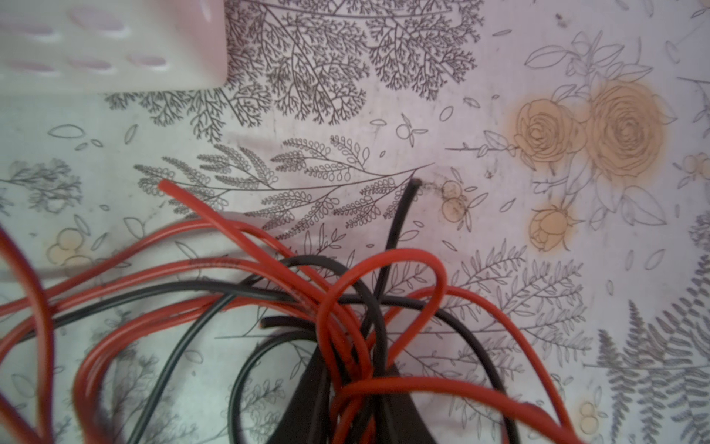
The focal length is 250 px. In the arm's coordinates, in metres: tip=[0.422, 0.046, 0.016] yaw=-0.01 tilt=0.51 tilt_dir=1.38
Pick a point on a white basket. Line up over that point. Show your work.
White basket: pixel (115, 46)
Spot straight below the gripper: (348, 358)
Gap right in the picture ≈ -0.063 m
Gap up in the picture ≈ 0.091 m
Picture right, in the arm's axes = (cos(yaw), sin(yaw)) = (cos(-0.01), sin(-0.01)) = (1.000, -0.010)
Picture up, in the arm's axes = (-sin(yaw), cos(yaw)) = (0.010, 1.000)
Move = gap right * picture right + gap up * picture up = -0.063 * (1.000, -0.010) + 0.091 * (0.010, 1.000) = (-0.062, 0.092) m
Goal = tip + move = (0.422, 0.046) + (-0.062, 0.092) = (0.360, 0.138) m
Length of the move = sqrt((-0.062)^2 + 0.092^2) = 0.111 m
Already lined up (within 0.02 m)? 0.111 >= 0.02, so no
